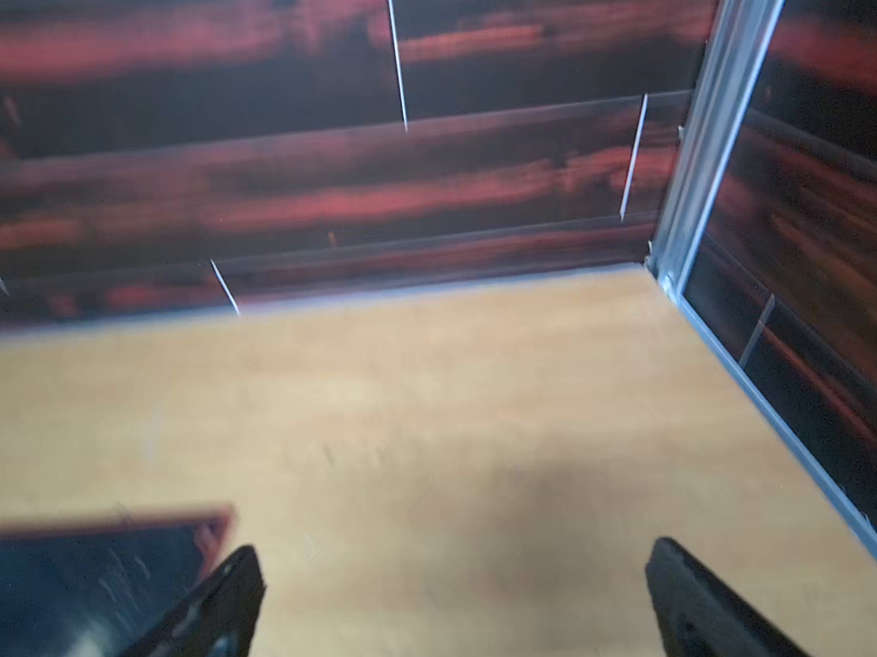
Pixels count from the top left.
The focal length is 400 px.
Up or down in my own frame, to aim at the red tablet near (54, 574)?
Answer:
down
Along the tool's pointing axis, how far past the tip is the red tablet near (54, 574), in cm? Roughly is fine. Number only.
Answer:
10
Must the end effector translate rightward to align with the red tablet near (54, 574)?
Answer:
Nope
